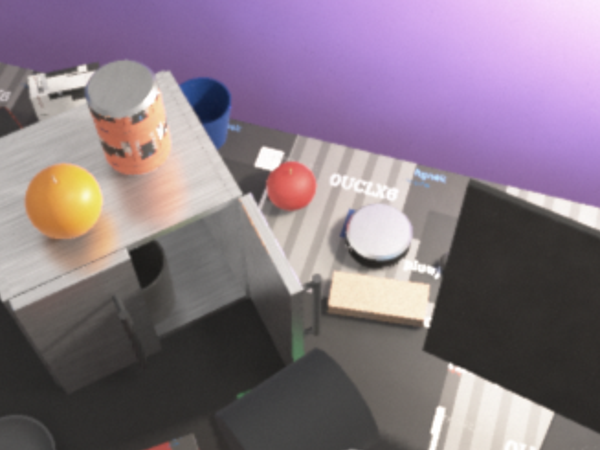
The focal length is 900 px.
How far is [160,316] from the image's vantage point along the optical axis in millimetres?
1127

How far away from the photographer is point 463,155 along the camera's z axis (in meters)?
1.418

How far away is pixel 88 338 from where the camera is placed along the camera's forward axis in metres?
1.014

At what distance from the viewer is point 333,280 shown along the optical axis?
1.156 metres

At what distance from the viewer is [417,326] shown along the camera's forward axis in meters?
1.145

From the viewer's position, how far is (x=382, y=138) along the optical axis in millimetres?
1444

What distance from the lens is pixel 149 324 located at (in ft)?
3.471

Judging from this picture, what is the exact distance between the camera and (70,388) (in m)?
1.089
